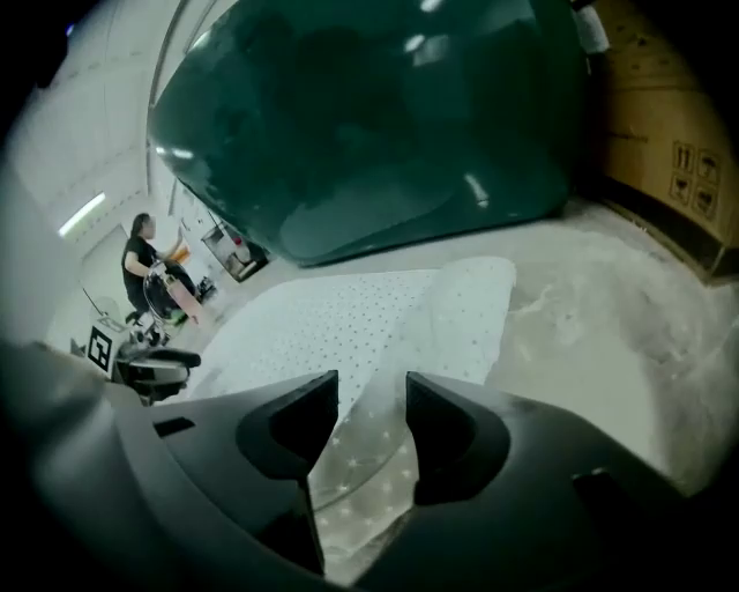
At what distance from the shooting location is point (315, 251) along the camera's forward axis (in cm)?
47.0

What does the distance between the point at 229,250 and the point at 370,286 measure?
889 mm

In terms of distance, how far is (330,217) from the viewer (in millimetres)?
382

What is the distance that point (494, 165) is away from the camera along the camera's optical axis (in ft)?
0.737

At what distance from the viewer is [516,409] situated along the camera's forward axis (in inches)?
2.12

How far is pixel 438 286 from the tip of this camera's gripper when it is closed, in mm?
182

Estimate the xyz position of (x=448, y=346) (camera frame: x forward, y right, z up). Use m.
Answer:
(0.174, 0.083, -0.063)

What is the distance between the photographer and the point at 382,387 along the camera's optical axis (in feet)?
0.556

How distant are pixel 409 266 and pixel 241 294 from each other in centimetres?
69.4

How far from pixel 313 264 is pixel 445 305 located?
0.418 meters

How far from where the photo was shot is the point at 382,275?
0.318 metres

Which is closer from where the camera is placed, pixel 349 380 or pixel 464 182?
pixel 349 380

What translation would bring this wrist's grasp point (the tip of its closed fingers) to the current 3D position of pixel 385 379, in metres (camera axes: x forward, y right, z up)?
(0.069, 0.022, -0.045)

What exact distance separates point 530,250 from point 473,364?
0.235 meters

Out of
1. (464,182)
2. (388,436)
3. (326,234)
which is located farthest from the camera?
(326,234)

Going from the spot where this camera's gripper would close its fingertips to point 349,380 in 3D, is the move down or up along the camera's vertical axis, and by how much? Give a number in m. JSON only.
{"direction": "down", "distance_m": 0.055}

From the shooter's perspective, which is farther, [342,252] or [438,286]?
[342,252]

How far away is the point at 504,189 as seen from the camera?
0.813ft

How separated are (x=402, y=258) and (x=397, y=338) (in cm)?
20.7

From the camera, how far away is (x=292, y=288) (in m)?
0.429

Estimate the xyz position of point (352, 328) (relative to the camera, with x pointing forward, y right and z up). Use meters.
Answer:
(0.252, -0.026, -0.060)

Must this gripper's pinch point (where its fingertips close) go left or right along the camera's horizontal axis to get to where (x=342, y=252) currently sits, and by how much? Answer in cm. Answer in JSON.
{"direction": "left", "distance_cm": 6.7}

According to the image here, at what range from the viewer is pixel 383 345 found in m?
0.211

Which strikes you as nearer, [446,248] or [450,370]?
[450,370]

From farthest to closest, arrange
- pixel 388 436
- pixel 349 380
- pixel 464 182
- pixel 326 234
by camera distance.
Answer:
1. pixel 326 234
2. pixel 464 182
3. pixel 349 380
4. pixel 388 436

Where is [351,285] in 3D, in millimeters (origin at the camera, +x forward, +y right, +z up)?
(337, -37, 6)

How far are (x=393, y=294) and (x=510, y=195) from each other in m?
0.288
